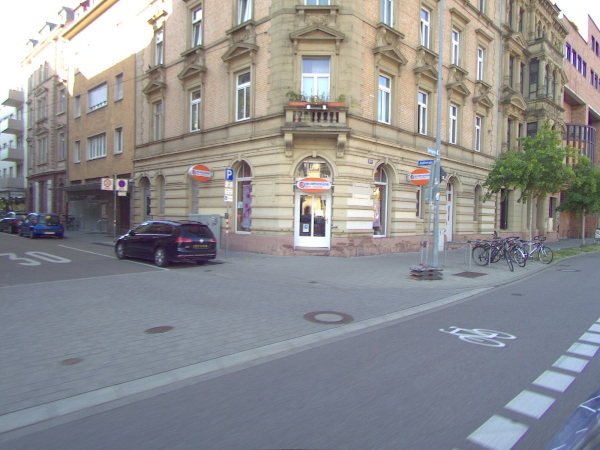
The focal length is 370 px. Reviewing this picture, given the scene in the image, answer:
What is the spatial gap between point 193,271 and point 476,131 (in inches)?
726

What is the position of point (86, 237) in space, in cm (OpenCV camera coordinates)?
(-1272, 71, 2195)

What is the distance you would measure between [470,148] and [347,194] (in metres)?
10.3

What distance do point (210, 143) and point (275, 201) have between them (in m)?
4.59

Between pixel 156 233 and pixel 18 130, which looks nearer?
pixel 156 233

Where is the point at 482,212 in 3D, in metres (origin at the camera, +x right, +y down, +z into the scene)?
(10.67, -0.73, 21.99)

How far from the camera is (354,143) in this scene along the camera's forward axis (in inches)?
565

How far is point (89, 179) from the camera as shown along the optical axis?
26.2 m

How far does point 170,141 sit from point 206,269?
1058cm

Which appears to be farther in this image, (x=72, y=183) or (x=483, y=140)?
(x=72, y=183)

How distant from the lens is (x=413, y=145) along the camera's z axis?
653 inches

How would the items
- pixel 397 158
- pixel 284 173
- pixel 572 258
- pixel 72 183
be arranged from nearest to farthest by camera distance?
pixel 284 173 < pixel 397 158 < pixel 572 258 < pixel 72 183

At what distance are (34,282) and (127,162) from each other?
14970 mm

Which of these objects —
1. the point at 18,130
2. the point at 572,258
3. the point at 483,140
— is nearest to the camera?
the point at 572,258

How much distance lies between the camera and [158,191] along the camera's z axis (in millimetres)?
20363

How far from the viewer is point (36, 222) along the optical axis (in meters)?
20.8

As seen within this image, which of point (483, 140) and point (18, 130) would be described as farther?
point (18, 130)

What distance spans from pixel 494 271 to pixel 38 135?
36.7 metres

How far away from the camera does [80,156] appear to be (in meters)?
26.9

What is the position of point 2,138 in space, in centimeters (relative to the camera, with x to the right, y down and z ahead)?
(-3386, -953, 4162)

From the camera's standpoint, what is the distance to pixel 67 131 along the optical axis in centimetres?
2833

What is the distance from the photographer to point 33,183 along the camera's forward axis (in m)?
33.5

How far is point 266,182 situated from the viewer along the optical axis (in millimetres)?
14630
